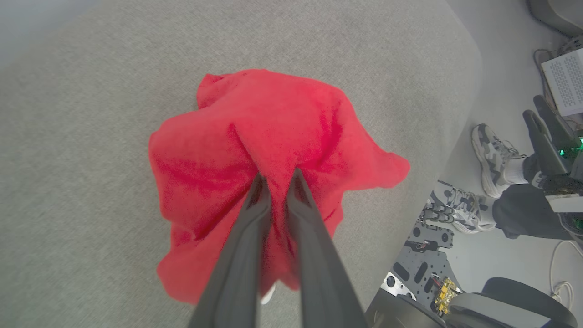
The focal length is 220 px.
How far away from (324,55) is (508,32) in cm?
161.4

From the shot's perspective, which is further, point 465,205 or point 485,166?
point 485,166

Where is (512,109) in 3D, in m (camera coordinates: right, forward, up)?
(1.162, 1.124, 0.246)

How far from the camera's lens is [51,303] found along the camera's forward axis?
18.3cm

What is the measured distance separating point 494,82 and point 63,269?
1.64 m

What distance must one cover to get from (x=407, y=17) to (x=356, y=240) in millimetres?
391

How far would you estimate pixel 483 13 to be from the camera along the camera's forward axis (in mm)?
1163

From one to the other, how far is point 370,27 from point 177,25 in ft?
0.92

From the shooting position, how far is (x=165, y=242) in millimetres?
217

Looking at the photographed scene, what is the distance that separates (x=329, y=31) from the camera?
12.62 inches

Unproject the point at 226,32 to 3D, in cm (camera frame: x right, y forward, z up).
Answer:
(-8.2, 27.6, 15.4)

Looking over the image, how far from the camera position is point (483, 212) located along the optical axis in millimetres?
707

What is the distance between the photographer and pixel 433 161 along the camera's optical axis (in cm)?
37.1

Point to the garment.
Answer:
(273, 146)

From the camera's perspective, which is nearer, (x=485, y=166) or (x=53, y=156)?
(x=53, y=156)

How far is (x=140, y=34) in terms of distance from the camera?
0.822 feet

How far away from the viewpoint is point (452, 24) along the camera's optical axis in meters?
0.45

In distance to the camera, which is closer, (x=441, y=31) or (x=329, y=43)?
(x=329, y=43)
